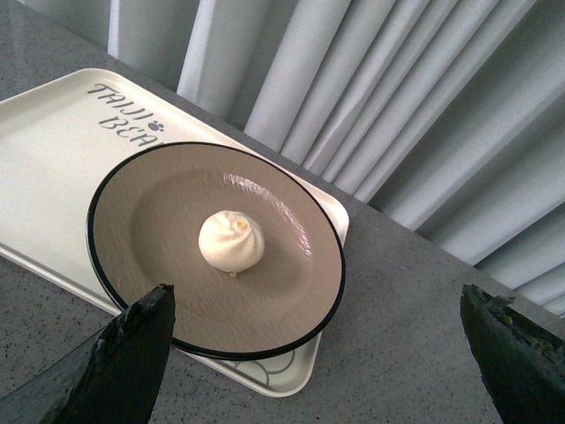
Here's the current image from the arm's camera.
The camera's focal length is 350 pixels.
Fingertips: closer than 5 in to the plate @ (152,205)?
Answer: No.
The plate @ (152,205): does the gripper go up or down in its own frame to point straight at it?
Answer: In the tool frame, pointing straight at the plate @ (152,205) requires the gripper to move down.
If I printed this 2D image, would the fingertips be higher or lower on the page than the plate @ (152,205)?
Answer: The fingertips are lower in the 2D image.
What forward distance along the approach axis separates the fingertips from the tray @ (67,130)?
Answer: Ignoring sideways offset, the tray @ (67,130) is ahead of the fingertips along the tool axis by 30.3 cm.
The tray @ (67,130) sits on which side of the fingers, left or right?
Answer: In this image, the tray @ (67,130) sits on the gripper's left.
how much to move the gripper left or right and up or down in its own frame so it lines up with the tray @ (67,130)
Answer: Aligning the claw with the tray @ (67,130) in the gripper frame takes 24.6 cm left and 4.0 cm down.
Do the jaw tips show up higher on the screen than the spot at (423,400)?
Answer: Yes.
